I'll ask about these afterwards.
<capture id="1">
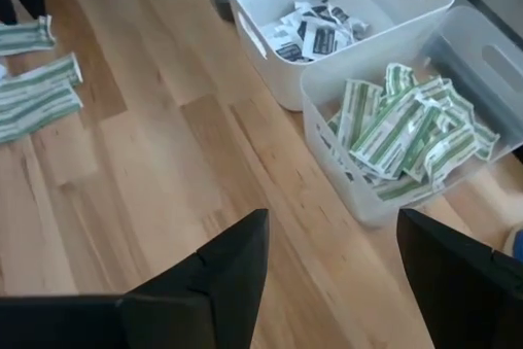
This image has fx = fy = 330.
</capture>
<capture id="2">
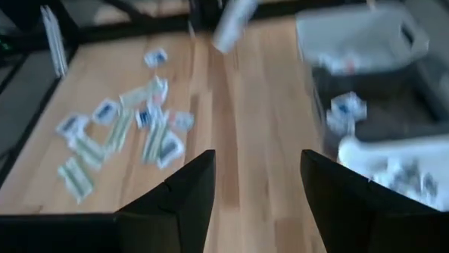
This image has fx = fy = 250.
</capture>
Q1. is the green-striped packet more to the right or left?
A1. left

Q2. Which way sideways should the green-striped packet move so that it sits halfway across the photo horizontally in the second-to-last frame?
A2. left

